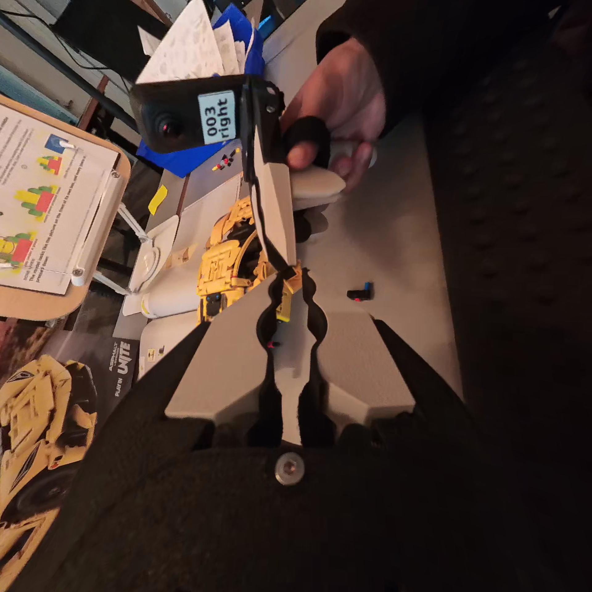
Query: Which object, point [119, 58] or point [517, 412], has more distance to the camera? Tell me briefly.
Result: That would be point [119, 58].
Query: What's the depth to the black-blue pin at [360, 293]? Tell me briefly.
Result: I'd say 23.5 cm.
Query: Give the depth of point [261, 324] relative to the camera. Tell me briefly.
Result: I'd estimate 9.5 cm.
